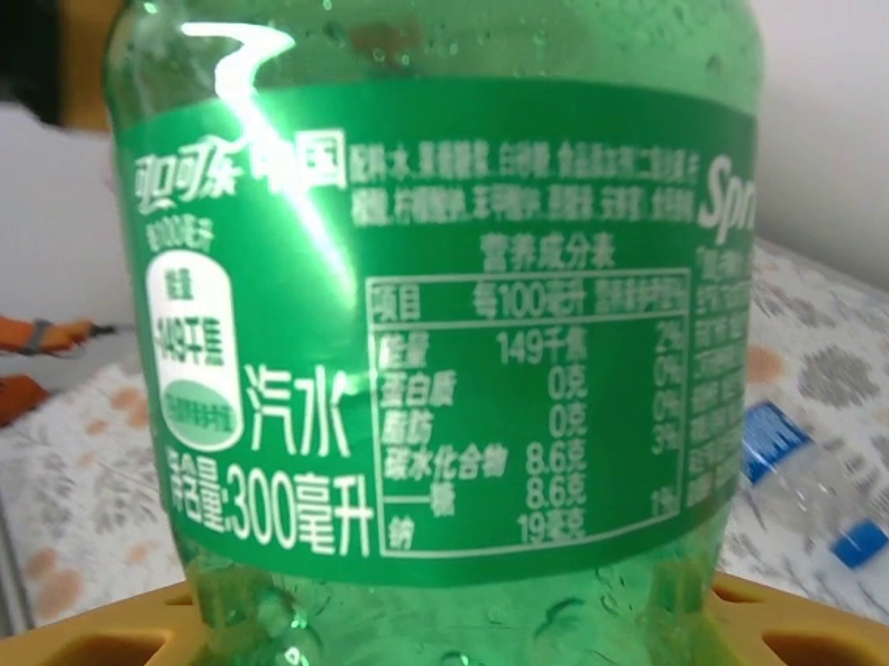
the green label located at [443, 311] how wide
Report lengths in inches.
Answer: It's about 2 inches across.
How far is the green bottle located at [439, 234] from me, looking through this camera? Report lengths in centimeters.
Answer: About 5 centimeters.
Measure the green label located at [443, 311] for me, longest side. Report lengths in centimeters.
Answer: 7 centimeters end to end.
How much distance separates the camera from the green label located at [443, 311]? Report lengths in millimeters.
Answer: The camera is 54 millimeters from the green label located at [443, 311].
